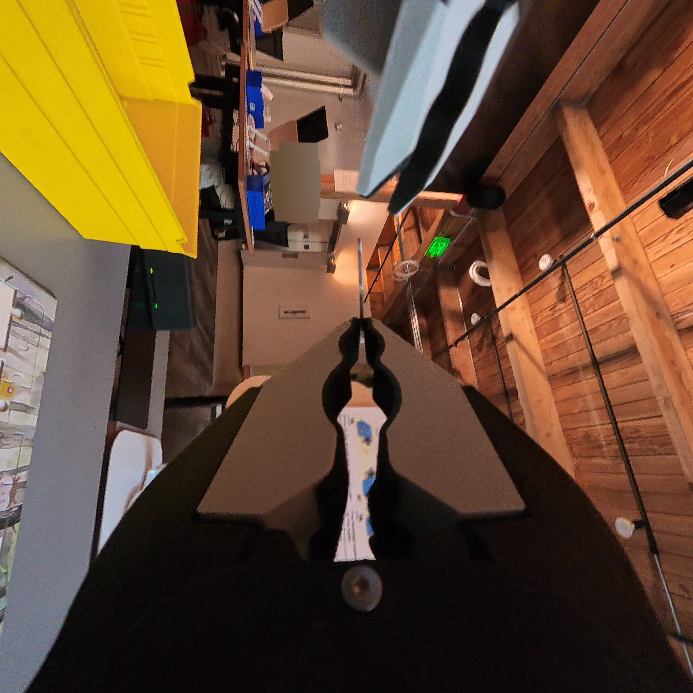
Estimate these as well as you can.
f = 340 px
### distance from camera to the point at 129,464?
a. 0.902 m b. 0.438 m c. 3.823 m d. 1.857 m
b. 0.438 m

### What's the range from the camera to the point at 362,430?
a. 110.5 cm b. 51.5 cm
b. 51.5 cm

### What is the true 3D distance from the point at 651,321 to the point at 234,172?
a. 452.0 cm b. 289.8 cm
b. 289.8 cm

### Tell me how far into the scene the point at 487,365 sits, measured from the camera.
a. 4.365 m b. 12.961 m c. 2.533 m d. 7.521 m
a. 4.365 m

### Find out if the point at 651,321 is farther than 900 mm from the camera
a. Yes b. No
a. Yes

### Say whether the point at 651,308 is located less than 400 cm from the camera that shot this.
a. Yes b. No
a. Yes

